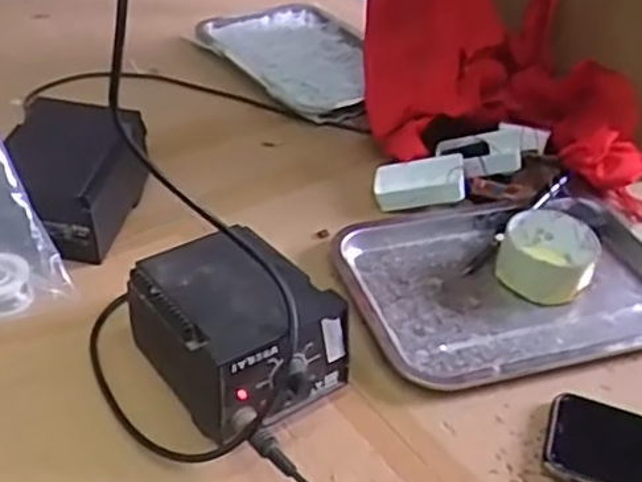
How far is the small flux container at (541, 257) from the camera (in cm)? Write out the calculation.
Edges: (496, 255), (600, 255)
True size ≈ 9.5 cm
Size in the image = 600 - 496 = 104 px
Focal length ≈ 760 px
Depth = focal length · true size / size in the image = 760 · 9.5 / 104 = 69.4 cm
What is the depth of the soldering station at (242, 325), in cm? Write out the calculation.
Edges: (196, 238), (291, 413)
True size ≈ 15.1 cm
Size in the image = √((291 - 196)² + (413 - 238)²) = 199 px
Depth = focal length · true size / size in the image = 760 · 15.1 / 199 = 57.7 cm
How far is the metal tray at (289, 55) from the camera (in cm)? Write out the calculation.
Edges: (203, 19), (361, 114)
True size ≈ 25.5 cm
Size in the image = √((361 - 203)² + (114 - 19)²) = 184 px
Depth = focal length · true size / size in the image = 760 · 25.5 / 184 = 105.3 cm
